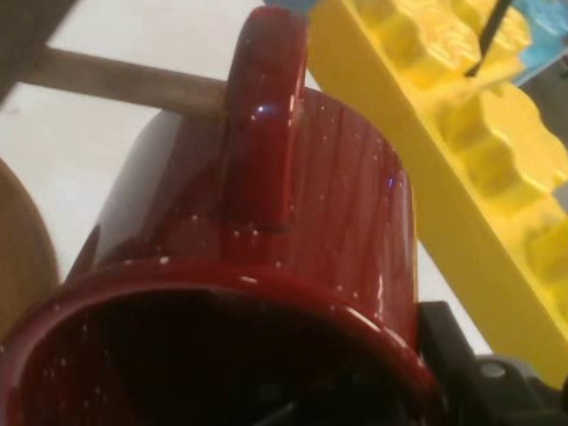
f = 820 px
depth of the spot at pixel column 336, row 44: 805 mm
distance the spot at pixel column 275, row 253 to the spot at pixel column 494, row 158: 657 mm
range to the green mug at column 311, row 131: Not found
